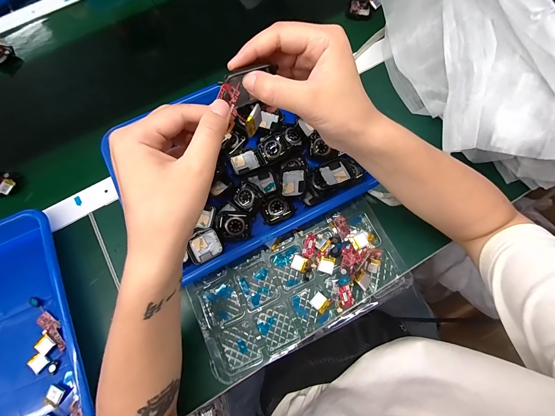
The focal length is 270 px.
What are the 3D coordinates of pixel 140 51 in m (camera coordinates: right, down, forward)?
(-0.465, -0.533, 0.910)

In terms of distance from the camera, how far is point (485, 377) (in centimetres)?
23.3

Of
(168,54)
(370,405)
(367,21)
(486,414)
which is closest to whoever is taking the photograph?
(486,414)

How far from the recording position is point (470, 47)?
0.318 m

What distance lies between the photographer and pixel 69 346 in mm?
311

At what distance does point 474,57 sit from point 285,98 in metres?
0.279

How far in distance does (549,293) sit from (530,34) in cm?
25.9

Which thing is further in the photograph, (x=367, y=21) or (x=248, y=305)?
(x=367, y=21)

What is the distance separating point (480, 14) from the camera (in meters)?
0.317

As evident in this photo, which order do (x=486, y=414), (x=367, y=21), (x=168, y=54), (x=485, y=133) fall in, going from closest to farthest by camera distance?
(x=486, y=414)
(x=485, y=133)
(x=367, y=21)
(x=168, y=54)

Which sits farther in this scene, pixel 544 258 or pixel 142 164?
pixel 544 258

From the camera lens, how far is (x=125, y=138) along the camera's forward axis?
161mm

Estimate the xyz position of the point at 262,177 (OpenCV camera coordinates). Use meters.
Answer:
(-0.020, -0.041, 0.366)

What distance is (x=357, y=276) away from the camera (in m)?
0.335

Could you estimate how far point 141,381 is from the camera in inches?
8.86

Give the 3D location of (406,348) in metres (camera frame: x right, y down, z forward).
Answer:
(0.156, 0.170, 0.324)

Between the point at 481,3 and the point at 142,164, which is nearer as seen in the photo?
the point at 142,164

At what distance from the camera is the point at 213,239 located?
0.330 m

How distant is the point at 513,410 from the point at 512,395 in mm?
12

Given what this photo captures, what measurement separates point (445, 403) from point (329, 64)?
0.990 feet

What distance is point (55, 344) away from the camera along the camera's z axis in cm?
33.1

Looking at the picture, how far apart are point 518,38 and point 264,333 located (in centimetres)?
43.9

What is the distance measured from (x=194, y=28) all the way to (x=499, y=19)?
2.956ft
